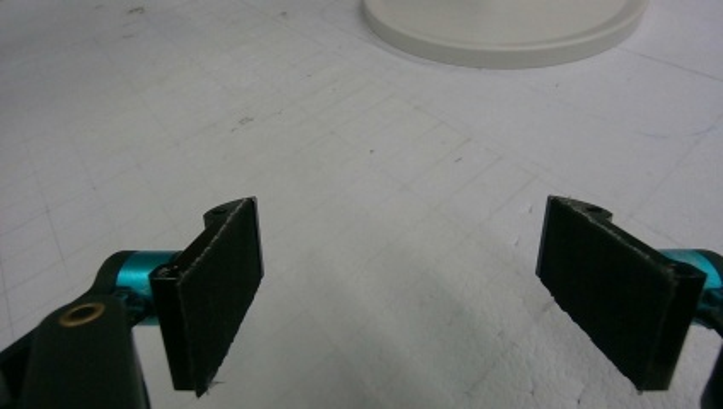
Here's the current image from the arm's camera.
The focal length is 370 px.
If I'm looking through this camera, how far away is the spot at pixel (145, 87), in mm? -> 261 millimeters
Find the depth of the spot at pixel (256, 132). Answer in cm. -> 21.6 centimeters
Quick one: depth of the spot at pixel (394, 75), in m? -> 0.239 meters
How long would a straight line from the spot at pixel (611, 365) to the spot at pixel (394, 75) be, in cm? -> 19.0 centimeters
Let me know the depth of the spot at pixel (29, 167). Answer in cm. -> 21.6 centimeters
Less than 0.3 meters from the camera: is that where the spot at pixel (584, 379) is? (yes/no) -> Yes
